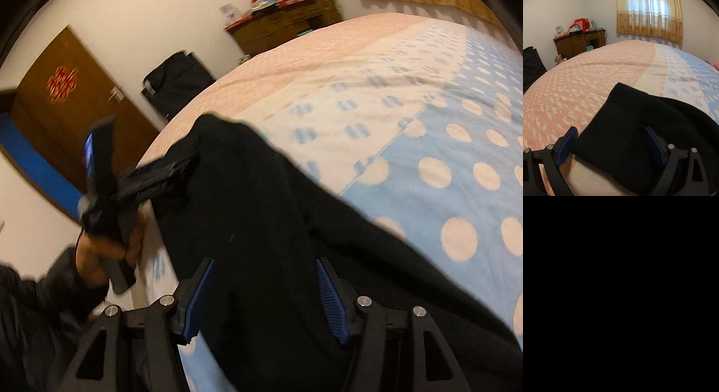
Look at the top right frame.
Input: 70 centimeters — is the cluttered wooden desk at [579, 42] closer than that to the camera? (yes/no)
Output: No
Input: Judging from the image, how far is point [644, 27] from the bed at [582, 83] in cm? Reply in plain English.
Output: A string stretched from point [644, 27] to the bed at [582, 83] would measure 218.6 centimeters.
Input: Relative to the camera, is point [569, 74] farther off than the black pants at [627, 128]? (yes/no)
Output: Yes
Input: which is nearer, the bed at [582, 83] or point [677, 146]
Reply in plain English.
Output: Between point [677, 146] and the bed at [582, 83], the nearer to the camera turns out to be point [677, 146].
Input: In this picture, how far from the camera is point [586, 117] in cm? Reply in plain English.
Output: In camera coordinates, point [586, 117] has a depth of 12.7 centimeters.
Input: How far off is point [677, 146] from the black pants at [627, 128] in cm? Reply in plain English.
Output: The black pants at [627, 128] and point [677, 146] are 7.5 centimeters apart.
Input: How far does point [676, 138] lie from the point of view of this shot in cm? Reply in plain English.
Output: Point [676, 138] has a depth from the camera of 10.2 centimeters.
